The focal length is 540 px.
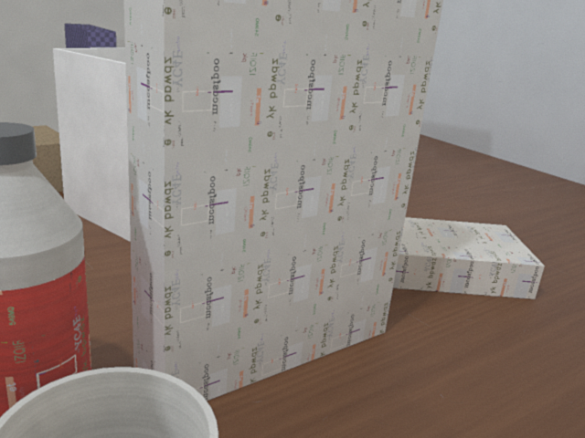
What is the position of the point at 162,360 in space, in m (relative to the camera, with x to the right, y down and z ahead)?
(-0.073, 0.080, 0.304)

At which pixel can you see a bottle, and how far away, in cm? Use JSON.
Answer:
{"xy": [9, 277], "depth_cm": 24.4}

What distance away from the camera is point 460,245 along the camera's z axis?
1.659ft

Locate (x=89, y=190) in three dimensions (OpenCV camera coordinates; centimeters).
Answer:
(-21.0, -3.0, 55.6)

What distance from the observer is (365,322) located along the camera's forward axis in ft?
1.311

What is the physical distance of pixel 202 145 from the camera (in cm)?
26.7

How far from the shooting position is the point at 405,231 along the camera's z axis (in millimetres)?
525

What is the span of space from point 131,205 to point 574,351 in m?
0.346

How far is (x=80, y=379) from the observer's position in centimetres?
21.7

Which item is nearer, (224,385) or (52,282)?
(52,282)

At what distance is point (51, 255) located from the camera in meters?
0.253

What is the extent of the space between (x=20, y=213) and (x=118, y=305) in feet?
0.625

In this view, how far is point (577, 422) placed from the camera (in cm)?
34.5

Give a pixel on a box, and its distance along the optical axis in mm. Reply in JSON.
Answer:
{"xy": [465, 259], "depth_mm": 478}

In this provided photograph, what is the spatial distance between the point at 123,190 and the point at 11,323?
27.7 centimetres

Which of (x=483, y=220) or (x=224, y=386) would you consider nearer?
(x=224, y=386)

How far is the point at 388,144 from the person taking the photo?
1.138ft

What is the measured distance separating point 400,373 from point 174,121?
23.4 cm
